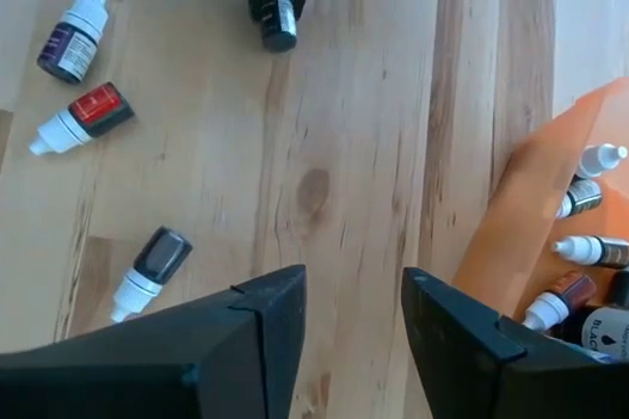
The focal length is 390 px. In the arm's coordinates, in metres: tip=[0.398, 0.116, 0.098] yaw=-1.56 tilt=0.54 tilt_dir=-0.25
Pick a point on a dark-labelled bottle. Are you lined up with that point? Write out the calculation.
Dark-labelled bottle: at (149, 273)
Where the gripper would land: (314, 279)
Gap right in the image ~ -0.080 m
Gap up in the image ~ 0.003 m
Image right, in the arm's axes = (cos(yaw), sin(yaw)) = (cos(-1.56), sin(-1.56)) = (0.011, -1.000)
Image up, in the arm's axes = (-sin(yaw), cos(yaw)) = (1.000, 0.011)
Move = gap right * image right + gap up * image up = -0.080 * (0.011, -1.000) + 0.003 * (1.000, 0.011) = (0.002, 0.080) m
Goal = tip + move = (0.398, 0.116) + (0.002, 0.080) = (0.400, 0.196) m
Length of the move = sqrt(0.002**2 + 0.080**2) = 0.080 m
Lined up (within 0.02 m)? 0.080 >= 0.02, so no
